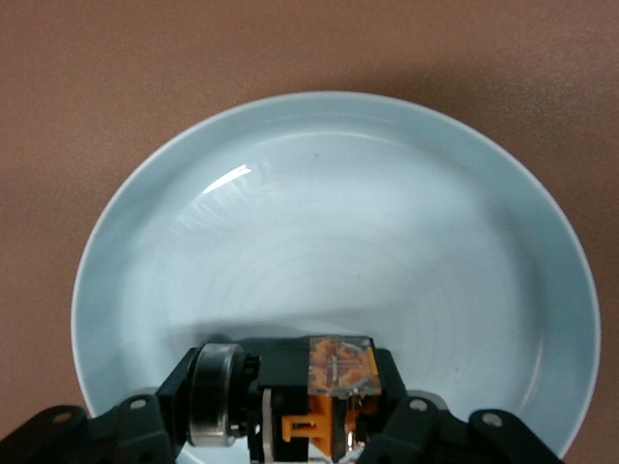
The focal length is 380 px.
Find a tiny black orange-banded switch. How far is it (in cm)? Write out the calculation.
Pixel: (342, 376)
Edges: (308, 384), (377, 408)
Span in pixels = √((377 - 308)² + (408 - 384)²) = 73 px
True span ≈ 2.4 cm
Depth = focal length · true span / span in pixels = 380 · 2.4 / 73 = 12.5 cm
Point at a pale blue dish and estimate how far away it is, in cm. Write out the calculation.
Pixel: (316, 212)
Edges: (88, 242), (593, 285)
Span in pixels = √((593 - 88)² + (285 - 242)²) = 507 px
True span ≈ 16.8 cm
Depth = focal length · true span / span in pixels = 380 · 16.8 / 507 = 12.6 cm
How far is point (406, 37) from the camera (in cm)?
12.5
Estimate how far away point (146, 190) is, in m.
0.13
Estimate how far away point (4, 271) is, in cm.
15.4
